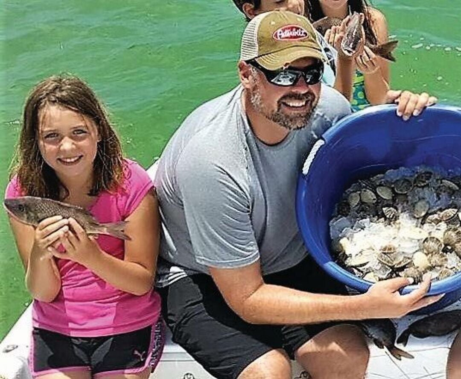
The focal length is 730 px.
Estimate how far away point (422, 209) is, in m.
2.312
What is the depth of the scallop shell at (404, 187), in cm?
240.2
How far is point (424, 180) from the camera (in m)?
2.403
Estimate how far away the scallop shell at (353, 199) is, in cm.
241.4
